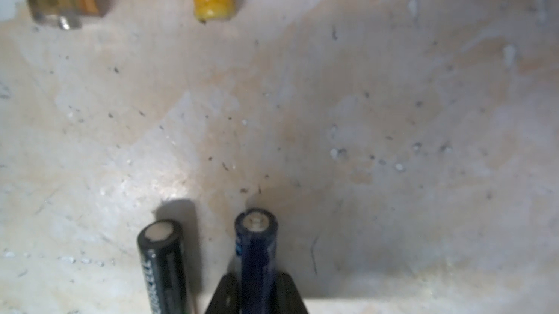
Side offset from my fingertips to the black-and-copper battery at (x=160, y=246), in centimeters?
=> 3.0 centimeters to the left
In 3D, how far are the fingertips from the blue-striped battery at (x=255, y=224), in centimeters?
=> 3.3 centimeters
